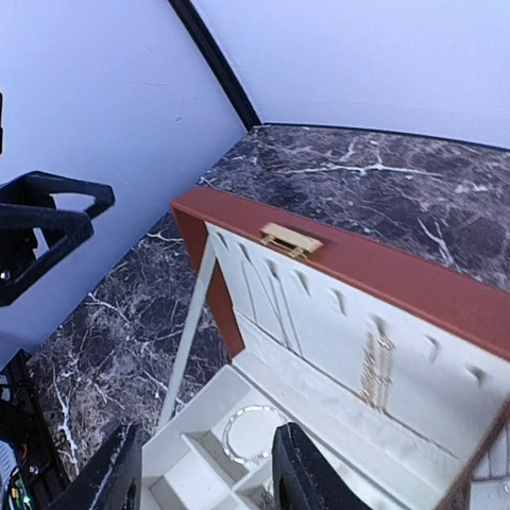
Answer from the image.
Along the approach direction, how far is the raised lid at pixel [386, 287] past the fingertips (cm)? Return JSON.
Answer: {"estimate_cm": 4.4}
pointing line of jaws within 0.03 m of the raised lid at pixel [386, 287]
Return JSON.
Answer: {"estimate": false}
